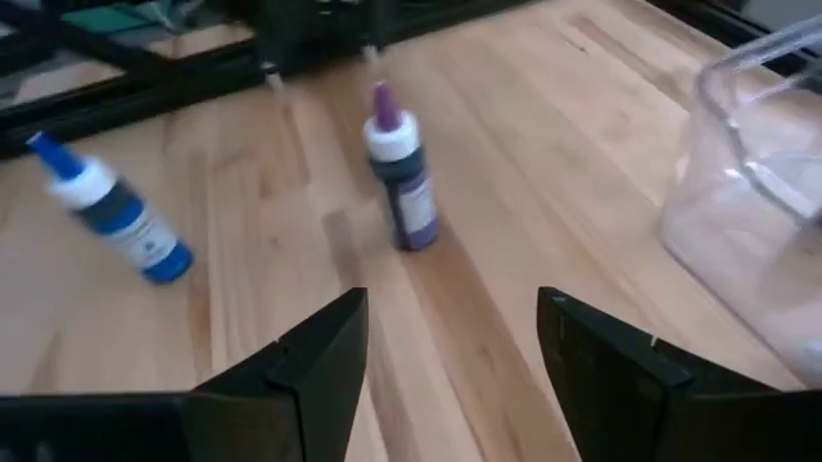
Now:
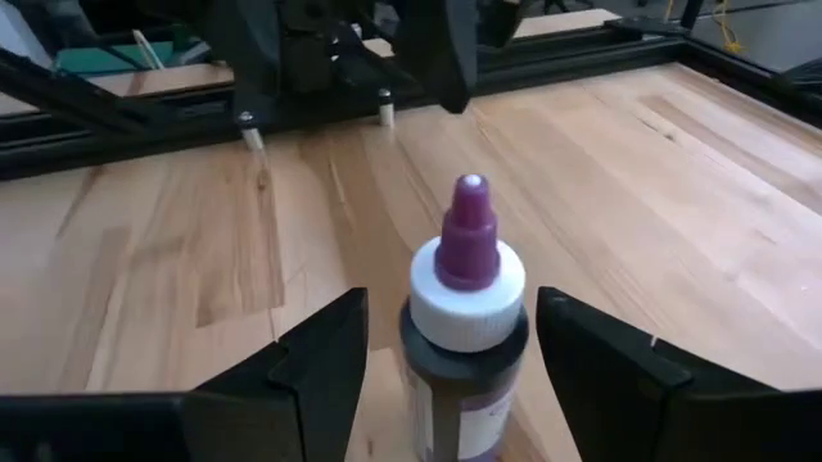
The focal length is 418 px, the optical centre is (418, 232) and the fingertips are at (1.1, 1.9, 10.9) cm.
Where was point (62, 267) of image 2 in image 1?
[171, 178]
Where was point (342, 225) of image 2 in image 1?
[343, 134]
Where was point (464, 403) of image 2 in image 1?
[401, 188]
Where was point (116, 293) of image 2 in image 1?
[209, 188]
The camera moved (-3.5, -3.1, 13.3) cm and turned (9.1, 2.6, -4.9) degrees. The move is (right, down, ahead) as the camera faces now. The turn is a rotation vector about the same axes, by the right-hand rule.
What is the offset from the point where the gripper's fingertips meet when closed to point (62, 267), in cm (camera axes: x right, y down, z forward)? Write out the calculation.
In image 1: (171, 178)
Lens distortion: small
Without the rotation = (171, 178) rotated by (-9.1, -2.6, 4.9) degrees = (151, 222)
Disparity in x = 151 - 62 = 89 px
Pixels from centre = 151 - 418 = -267 px
Depth = (focal length * move right - pixels from centre * move ahead) / disparity = (418 * (-3.5) - (-267) * 13.3) / 89 = (-1463 - (-3551.1)) / 89 = 2088.1 / 89 = 23.5 cm
Right of the camera ≈ -20.4 cm
Down from the camera ≈ 2.0 cm
From the fingertips = (right, down, depth) - fingertips = (-20.4, 2.0, 23.5) - (1.1, 1.9, 10.9) = (-21.5, 0.1, 12.6) cm
Between the fingers? no
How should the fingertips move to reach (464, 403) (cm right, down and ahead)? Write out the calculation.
In image 1: (401, 188)
Lens distortion: small
Without the rotation = (401, 188) rotated by (-9.1, -2.6, 4.9) degrees = (383, 252)
Disparity in y = 252 - 403 = -151 px
Pixels from centre = 252 - 232 = 20 px
Depth = (focal length * move down - pixels from centre * move ahead) / disparity = (418 * (-3.1) - 20 * 13.3) / (-151) = (-1295.8 - 266) / (-151) = -1561.8 / (-151) = 10.3 cm
Right of the camera = (x - centre x) * depth / focal length = (464 - 418) * 10.3 / 418 = 1.1 cm
Down from the camera = (y - centre y) * depth / focal length = (403 - 232) * 10.3 / 418 = 4.2 cm
From the fingertips = (right, down, depth) - fingertips = (1.1, 4.2, 10.3) - (1.1, 1.9, 10.9) = (0.0, 2.3, -0.6) cm
Between the fingers? no
